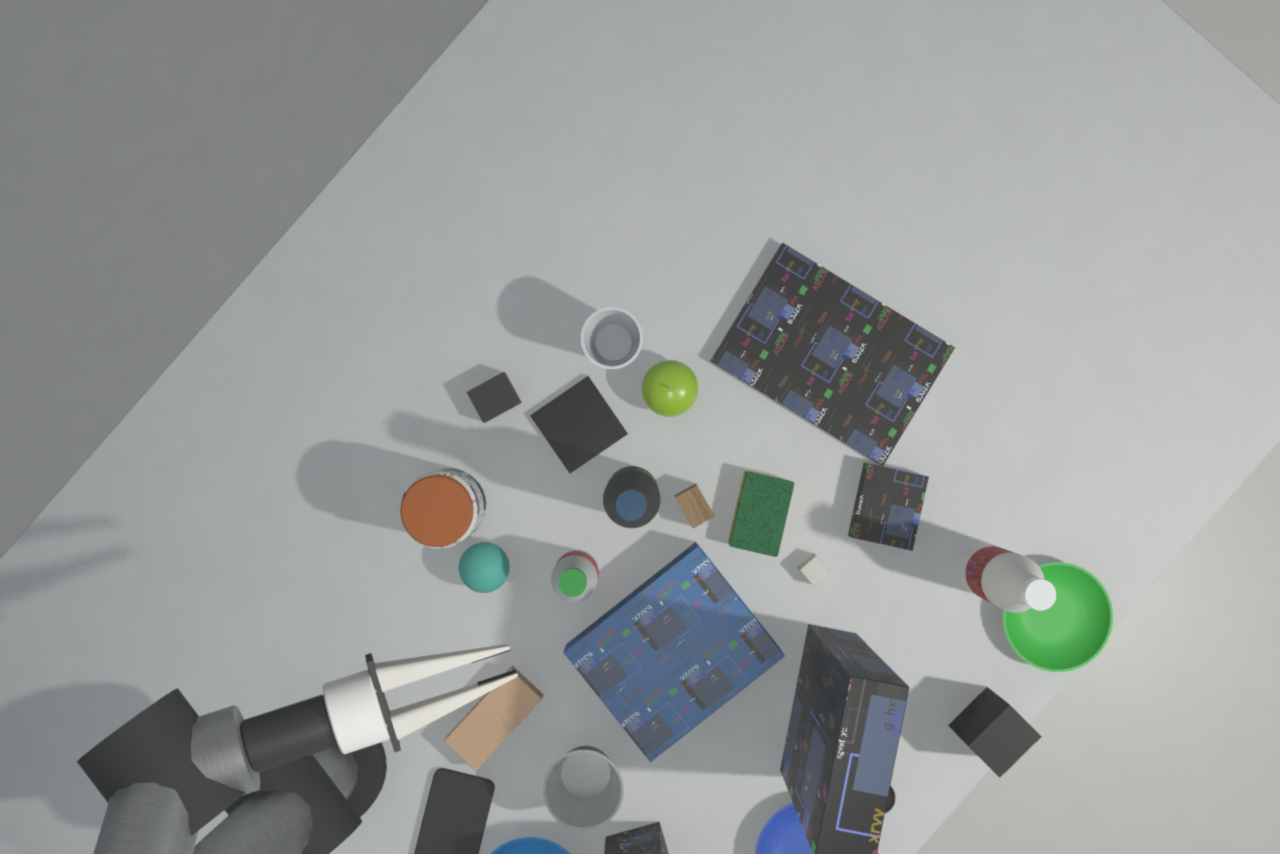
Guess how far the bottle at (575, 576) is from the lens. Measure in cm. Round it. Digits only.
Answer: 152
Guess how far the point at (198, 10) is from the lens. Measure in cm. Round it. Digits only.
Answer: 224
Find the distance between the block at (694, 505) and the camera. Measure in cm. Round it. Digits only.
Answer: 158
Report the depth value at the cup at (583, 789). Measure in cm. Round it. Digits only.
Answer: 162
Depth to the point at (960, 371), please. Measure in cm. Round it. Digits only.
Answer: 162
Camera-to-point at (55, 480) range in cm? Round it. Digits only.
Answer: 224
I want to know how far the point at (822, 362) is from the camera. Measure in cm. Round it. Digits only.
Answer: 160
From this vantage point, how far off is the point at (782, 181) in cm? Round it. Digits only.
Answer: 162
